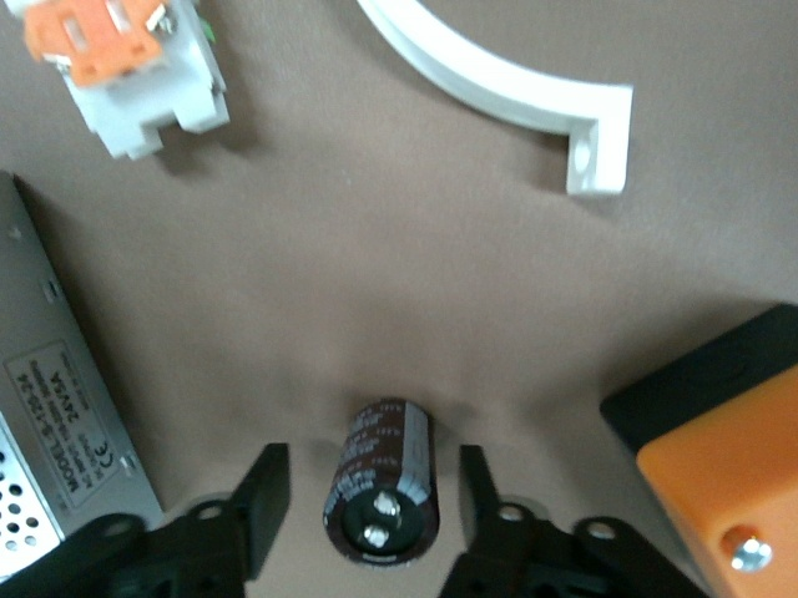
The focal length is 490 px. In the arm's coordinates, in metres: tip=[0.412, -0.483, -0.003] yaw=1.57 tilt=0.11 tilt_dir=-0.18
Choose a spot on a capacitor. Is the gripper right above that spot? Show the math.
Capacitor: at (380, 480)
Going straight down, the gripper lands at: (372, 486)
Offset right in the picture ≈ 0.007 m
Offset up in the picture ≈ 0.028 m
Picture right, in the arm's axes = (cos(yaw), sin(yaw)) = (cos(1.57), sin(1.57)) = (0.001, 1.000)
Picture up, in the arm's axes = (-sin(yaw), cos(yaw)) = (-1.000, 0.001)
Move = offset right × picture right + offset up × picture up = 0.007 × (0.001, 1.000) + 0.028 × (-1.000, 0.001) = (-0.028, 0.007) m
Target = tip + move = (0.412, -0.483) + (-0.028, 0.007) = (0.384, -0.476) m
Distance to move = √((-0.028)² + 0.007²) = 0.029 m
Lined up (within 0.02 m)? 0.029 ≥ 0.02, so no
